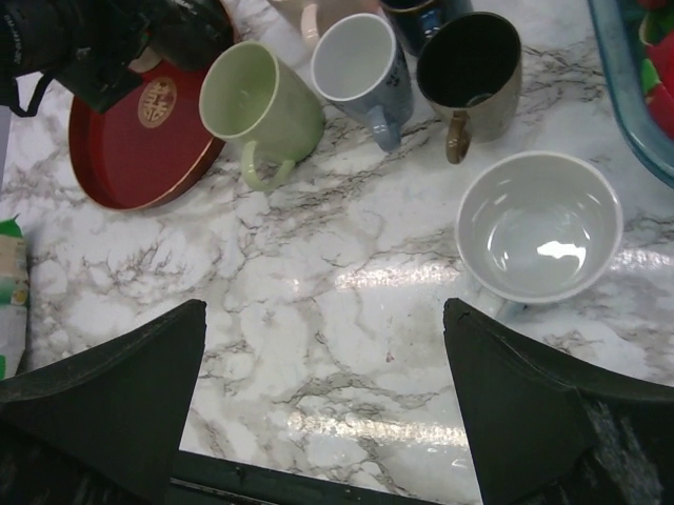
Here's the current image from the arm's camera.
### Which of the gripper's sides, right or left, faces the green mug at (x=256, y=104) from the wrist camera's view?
left

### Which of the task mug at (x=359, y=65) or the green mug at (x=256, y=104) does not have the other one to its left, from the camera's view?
the green mug

